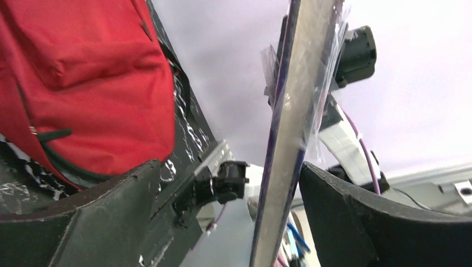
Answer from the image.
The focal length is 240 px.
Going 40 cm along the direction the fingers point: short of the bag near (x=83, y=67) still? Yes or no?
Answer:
No.
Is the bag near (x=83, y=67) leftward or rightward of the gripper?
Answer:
left
